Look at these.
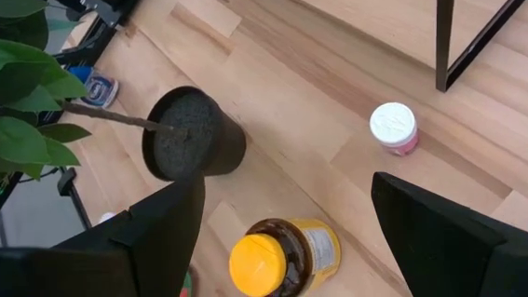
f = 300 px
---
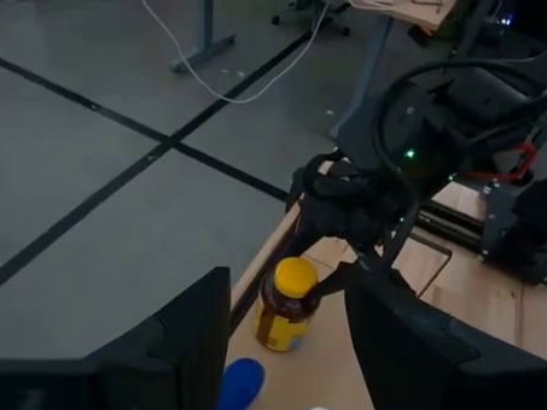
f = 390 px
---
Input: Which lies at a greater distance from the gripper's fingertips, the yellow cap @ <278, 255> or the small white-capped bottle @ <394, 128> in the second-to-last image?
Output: small white-capped bottle
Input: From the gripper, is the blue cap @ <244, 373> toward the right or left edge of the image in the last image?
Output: left
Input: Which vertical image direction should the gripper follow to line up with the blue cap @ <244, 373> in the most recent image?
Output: down
